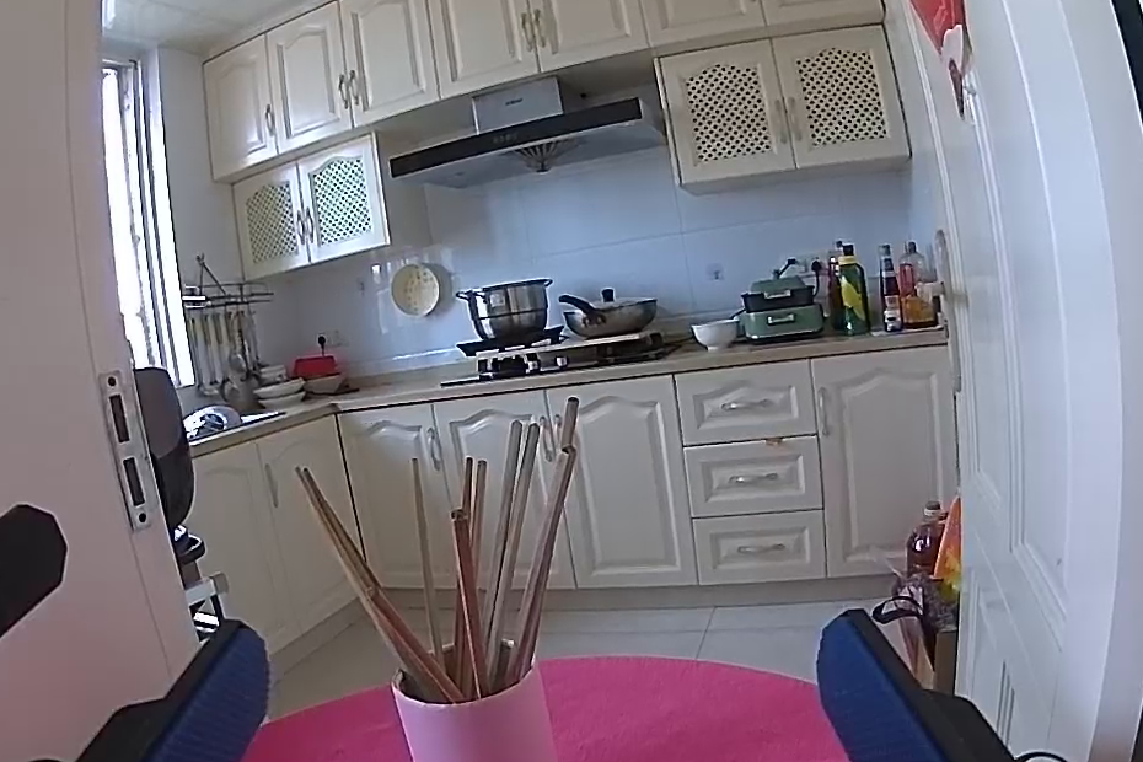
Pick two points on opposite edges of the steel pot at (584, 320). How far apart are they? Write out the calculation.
Physical span: about 31.2 cm
Edge pixels: (563, 319), (656, 305)
Span in pixels = sqrt((656 - 563)^2 + (319 - 305)^2) = 94 px
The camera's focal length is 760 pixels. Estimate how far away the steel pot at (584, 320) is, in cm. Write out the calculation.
Depth = focal length * physical span / span in pixels = 760 * 31.2 / 94 = 252.3 cm
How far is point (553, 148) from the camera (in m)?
2.406
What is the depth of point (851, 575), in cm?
210.9
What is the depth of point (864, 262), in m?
2.316
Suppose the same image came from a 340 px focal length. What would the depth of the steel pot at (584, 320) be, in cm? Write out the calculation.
Depth = focal length * physical span / span in pixels = 340 * 31.2 / 94 = 112.9 cm
